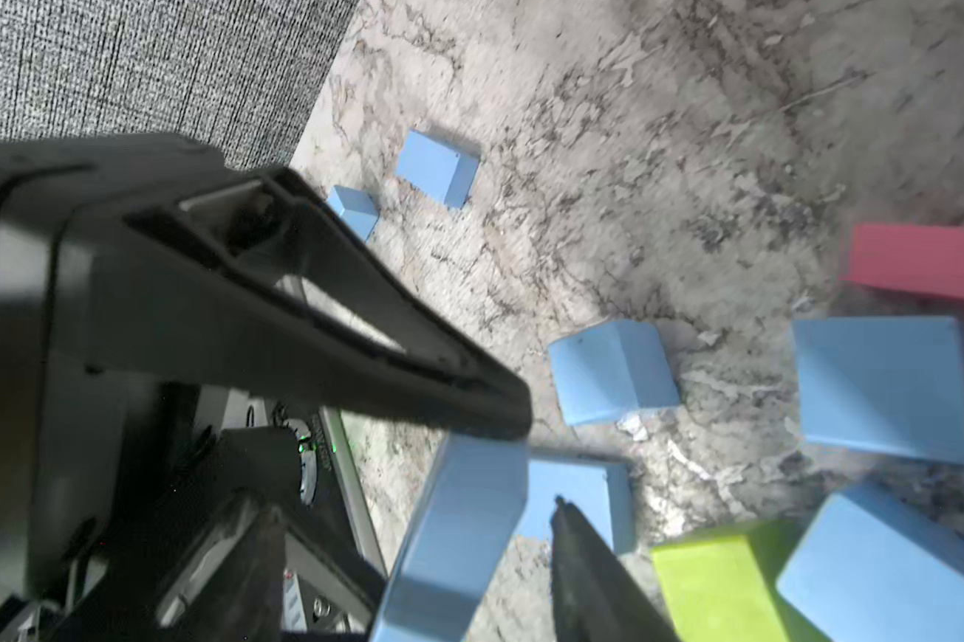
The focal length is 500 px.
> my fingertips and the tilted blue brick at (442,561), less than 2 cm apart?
yes
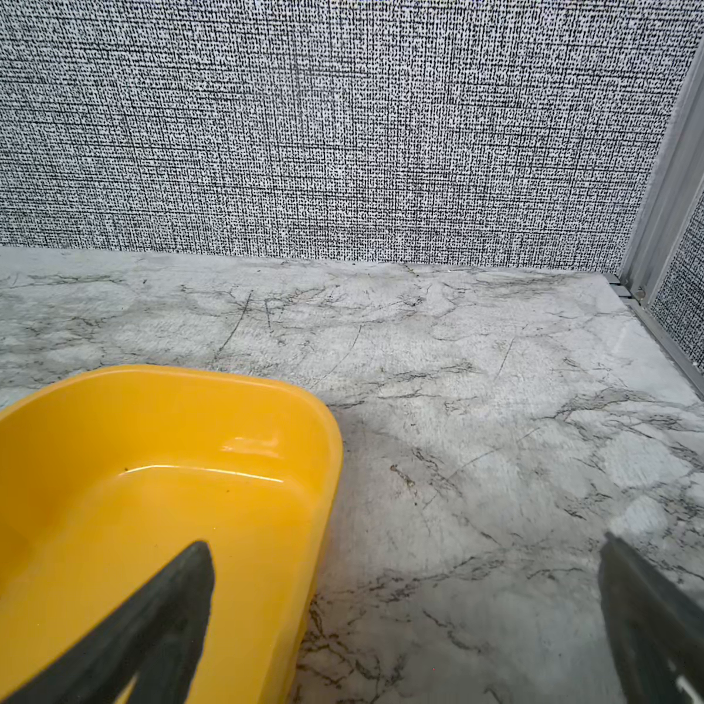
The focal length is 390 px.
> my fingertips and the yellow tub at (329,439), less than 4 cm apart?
no
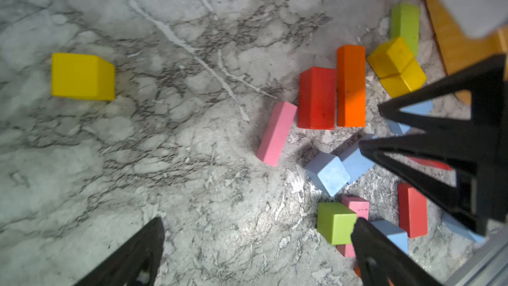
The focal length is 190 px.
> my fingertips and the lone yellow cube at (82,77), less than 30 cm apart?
yes
